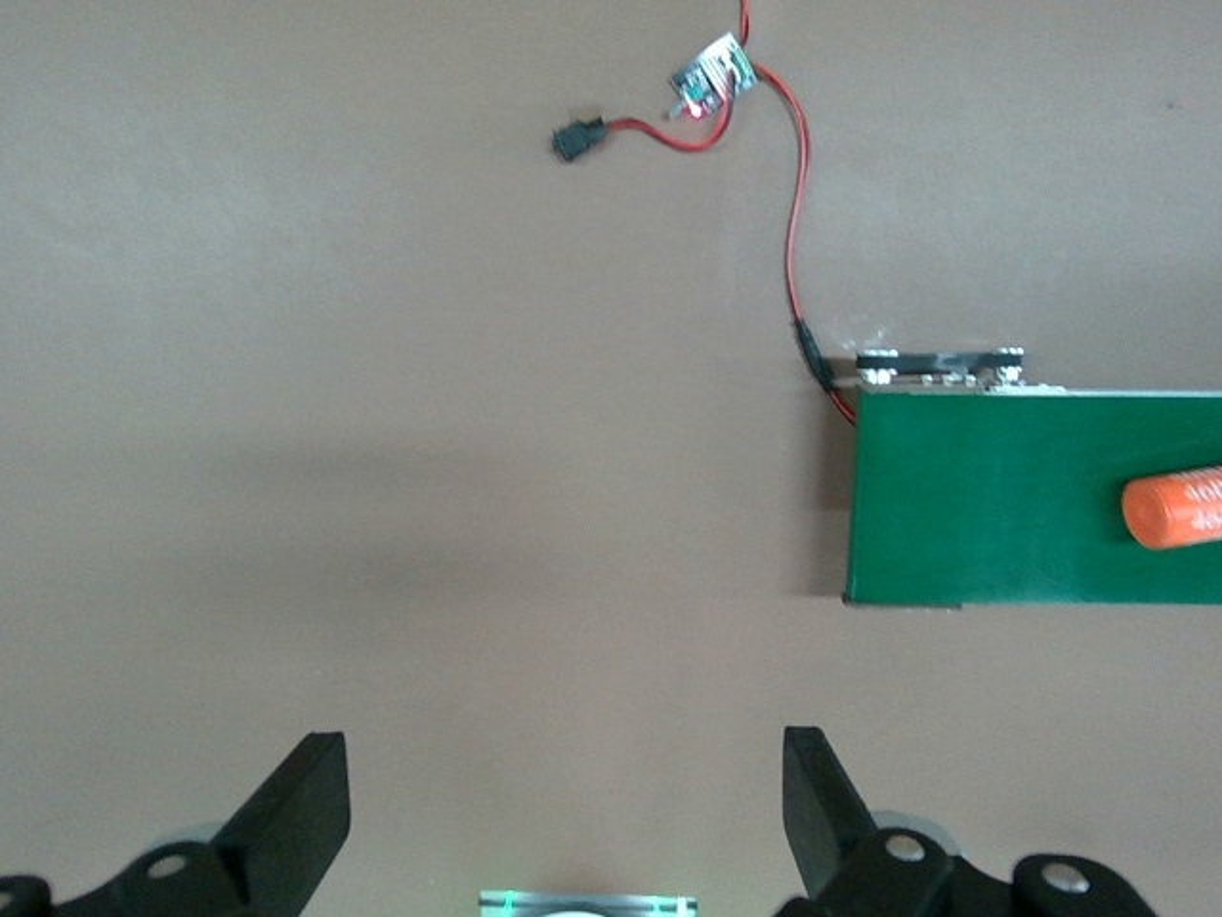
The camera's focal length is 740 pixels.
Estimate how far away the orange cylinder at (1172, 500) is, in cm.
47.6
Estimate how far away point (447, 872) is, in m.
0.657
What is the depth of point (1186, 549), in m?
0.505
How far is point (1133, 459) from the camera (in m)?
0.494
